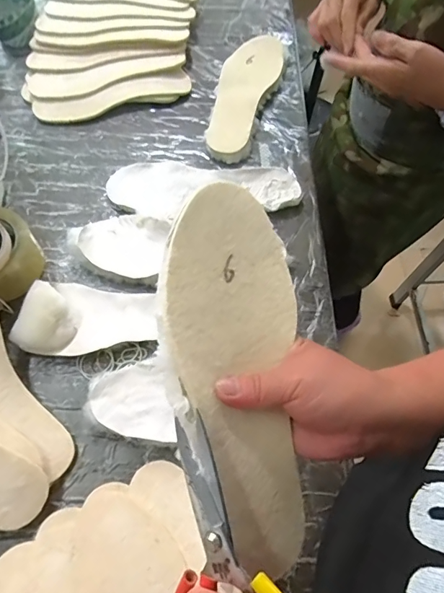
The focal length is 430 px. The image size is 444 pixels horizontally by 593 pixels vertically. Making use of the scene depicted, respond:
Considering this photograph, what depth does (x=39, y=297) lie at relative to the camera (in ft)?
1.636

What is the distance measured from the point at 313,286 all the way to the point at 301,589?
340 millimetres

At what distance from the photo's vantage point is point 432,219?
2.459ft

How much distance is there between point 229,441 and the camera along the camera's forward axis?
28.0 cm

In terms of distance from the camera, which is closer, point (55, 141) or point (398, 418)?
point (398, 418)

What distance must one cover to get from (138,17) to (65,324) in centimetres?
55.8

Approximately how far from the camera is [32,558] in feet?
1.366

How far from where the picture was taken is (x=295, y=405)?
10.73 inches

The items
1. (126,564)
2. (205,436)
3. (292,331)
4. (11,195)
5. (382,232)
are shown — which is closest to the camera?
(205,436)

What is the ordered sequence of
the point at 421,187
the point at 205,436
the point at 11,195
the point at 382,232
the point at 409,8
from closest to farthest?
the point at 205,436, the point at 409,8, the point at 11,195, the point at 421,187, the point at 382,232

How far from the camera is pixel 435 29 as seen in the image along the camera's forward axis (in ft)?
1.691

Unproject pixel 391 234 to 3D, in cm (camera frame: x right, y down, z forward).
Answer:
(31.2, -11.3, 79.1)

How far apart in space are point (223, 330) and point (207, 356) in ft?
0.069

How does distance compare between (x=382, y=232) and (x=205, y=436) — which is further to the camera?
(x=382, y=232)

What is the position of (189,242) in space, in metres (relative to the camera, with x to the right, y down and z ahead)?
(-0.021, -0.035, 0.281)

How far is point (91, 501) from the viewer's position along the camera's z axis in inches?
17.66

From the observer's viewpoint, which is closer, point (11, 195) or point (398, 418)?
point (398, 418)

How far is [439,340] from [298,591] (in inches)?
47.74

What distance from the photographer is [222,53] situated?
2.547 feet

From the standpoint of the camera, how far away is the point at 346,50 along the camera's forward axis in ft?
1.831

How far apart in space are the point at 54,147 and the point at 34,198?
3.86 inches

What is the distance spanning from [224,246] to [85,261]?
328mm

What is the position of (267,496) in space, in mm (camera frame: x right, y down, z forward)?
(31, 136, 296)
